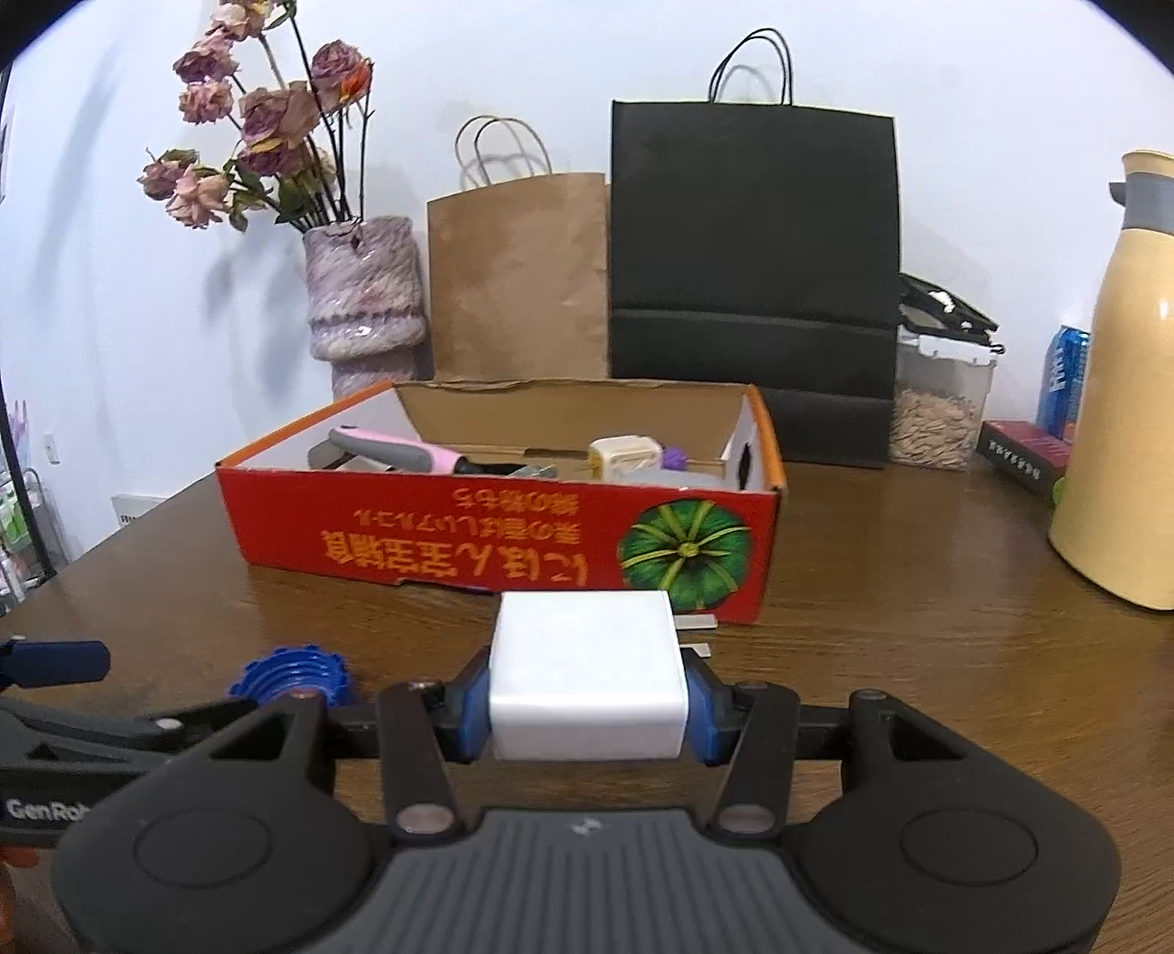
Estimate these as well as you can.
Query: Camera-wise, the white block located at (585, 671) or the blue cap located at (283, 671), which is closer?
Result: the white block
Query: Is the breadth of the white block located at (585, 671) smaller than 10 cm?
Result: yes
